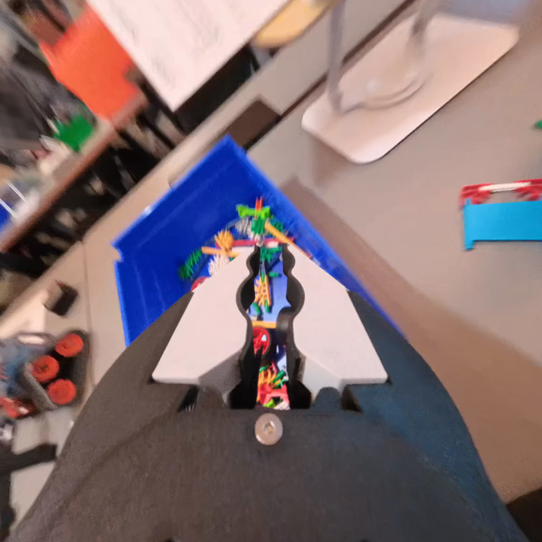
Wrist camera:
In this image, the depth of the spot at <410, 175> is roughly 10.5 in.
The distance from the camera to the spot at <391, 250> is 9.8 in.
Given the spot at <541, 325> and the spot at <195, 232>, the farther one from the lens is the spot at <195, 232>.
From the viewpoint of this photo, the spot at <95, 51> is 43.0 in away.
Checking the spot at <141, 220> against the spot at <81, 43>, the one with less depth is the spot at <141, 220>.
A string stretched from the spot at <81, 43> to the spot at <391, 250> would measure 65.5 in.
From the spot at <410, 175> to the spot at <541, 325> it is 7.3 in.
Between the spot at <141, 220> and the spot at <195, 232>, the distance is 2.8 in.
